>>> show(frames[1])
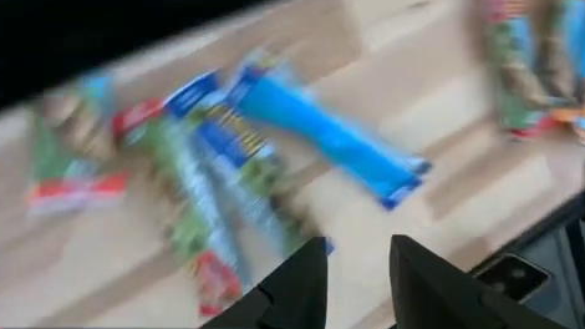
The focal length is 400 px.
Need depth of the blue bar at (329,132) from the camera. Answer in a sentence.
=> In camera coordinates, the blue bar at (329,132) has a depth of 9.8 in.
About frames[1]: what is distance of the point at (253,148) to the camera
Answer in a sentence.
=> From the lens, the point at (253,148) is about 9.3 in away.
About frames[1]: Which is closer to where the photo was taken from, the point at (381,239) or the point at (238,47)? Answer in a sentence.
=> Of the point at (238,47) and the point at (381,239), the one nearer the lens is the point at (238,47).
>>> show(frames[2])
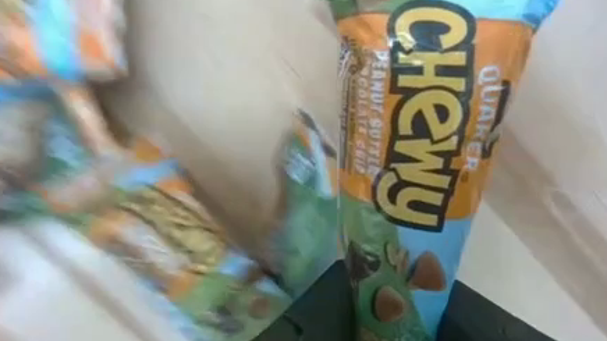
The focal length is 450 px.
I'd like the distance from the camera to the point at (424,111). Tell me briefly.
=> The camera depth at the point at (424,111) is 2.6 in.
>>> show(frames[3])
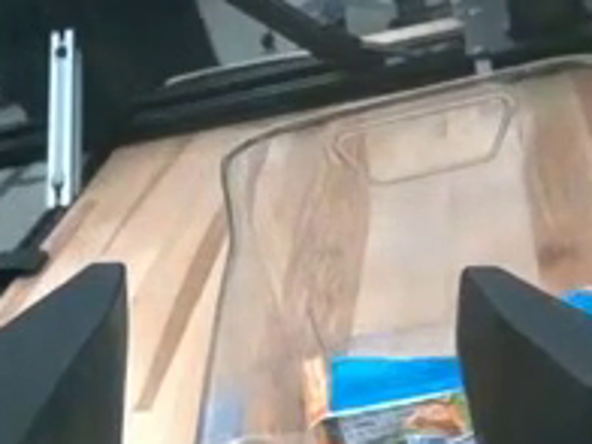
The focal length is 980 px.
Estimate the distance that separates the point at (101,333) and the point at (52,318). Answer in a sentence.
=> The distance from the point at (101,333) to the point at (52,318) is 0.2 in.
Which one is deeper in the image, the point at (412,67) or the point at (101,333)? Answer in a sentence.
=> In this photo, of the point at (101,333) and the point at (412,67), the more distant one is the point at (412,67).
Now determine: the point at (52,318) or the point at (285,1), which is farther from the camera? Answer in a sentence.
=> Of the point at (52,318) and the point at (285,1), the one farther from the camera is the point at (285,1).
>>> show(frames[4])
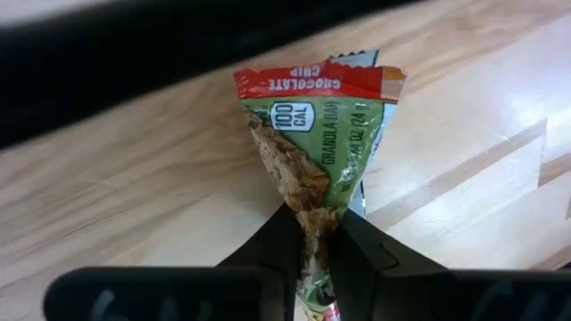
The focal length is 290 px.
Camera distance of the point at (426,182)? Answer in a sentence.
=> From the lens, the point at (426,182) is about 4.9 in away.
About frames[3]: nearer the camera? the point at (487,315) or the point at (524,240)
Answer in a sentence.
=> From the camera's viewpoint, the closer of the point at (487,315) and the point at (524,240) is the point at (487,315).
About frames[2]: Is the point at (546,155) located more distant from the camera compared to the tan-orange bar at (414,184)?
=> yes
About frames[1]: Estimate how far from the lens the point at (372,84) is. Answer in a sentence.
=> The camera is separated from the point at (372,84) by 10.5 in.
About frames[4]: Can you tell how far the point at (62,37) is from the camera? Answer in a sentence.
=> From where the picture was taken, the point at (62,37) is about 2.6 in away.
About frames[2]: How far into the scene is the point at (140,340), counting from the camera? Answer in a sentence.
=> The camera sees the point at (140,340) at a depth of 7.0 in.
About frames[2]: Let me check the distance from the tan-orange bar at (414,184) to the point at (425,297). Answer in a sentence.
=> Between the tan-orange bar at (414,184) and the point at (425,297), the distance is 0.8 in.
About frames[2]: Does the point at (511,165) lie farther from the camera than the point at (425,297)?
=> yes
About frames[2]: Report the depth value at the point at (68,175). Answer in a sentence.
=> From the lens, the point at (68,175) is about 5.7 in away.
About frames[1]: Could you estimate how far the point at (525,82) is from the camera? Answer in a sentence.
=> From where the picture was taken, the point at (525,82) is about 10.8 in away.
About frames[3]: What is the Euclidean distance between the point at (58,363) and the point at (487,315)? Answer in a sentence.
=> A straight line from the point at (58,363) to the point at (487,315) would be 1.7 in long.
